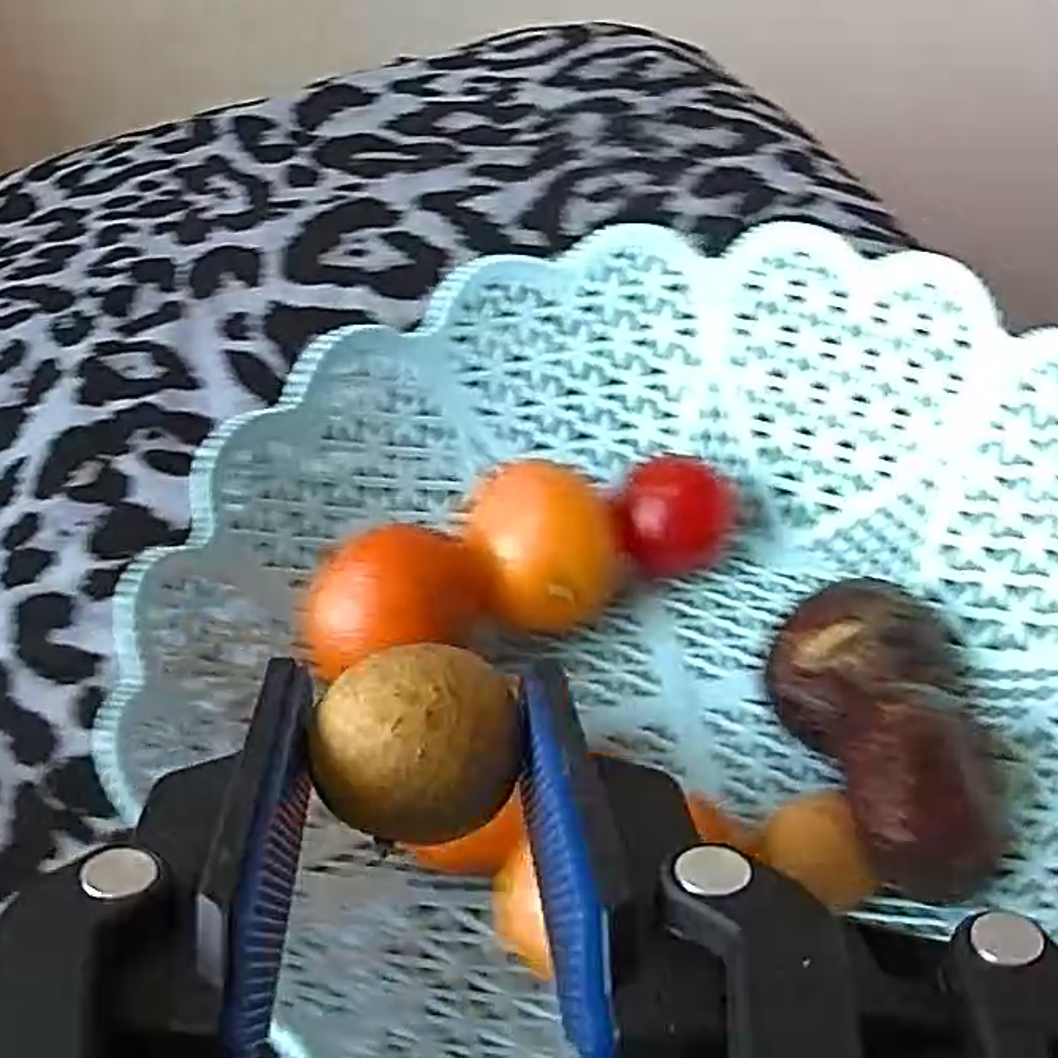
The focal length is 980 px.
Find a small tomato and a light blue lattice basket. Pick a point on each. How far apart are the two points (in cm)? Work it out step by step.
Small tomato: pixel (675, 512), depth ≈ 21.7 cm
Light blue lattice basket: pixel (973, 393), depth ≈ 20.1 cm
Gap in the image plane ≈ 7.6 cm
Depth gap = 21.7 - 20.1 = 1.6 cm
Straight-line distance = √(gap in the image plane² + depth gap²) = √(7.6² + 1.6²) = 7.8 cm
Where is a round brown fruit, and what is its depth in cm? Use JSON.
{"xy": [414, 742], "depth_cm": 10.7}
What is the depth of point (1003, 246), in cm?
105.4
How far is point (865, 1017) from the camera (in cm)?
6.2
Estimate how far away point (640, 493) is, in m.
0.221
